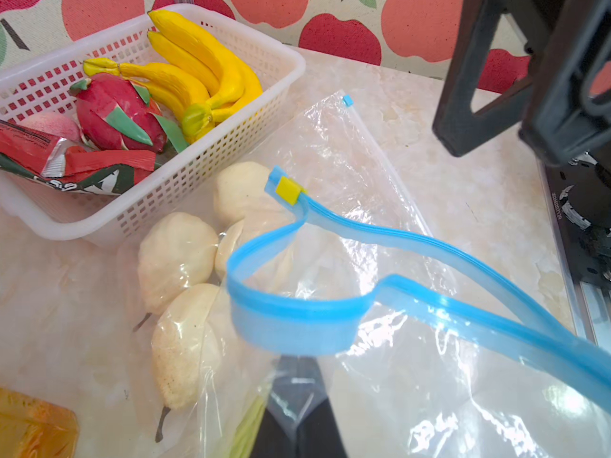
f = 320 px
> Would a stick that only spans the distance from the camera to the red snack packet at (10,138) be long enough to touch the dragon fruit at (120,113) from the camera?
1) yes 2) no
2) no
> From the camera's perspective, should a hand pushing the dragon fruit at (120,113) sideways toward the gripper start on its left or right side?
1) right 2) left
2) left
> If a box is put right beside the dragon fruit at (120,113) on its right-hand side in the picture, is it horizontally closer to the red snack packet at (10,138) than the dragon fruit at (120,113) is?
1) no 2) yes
1) no
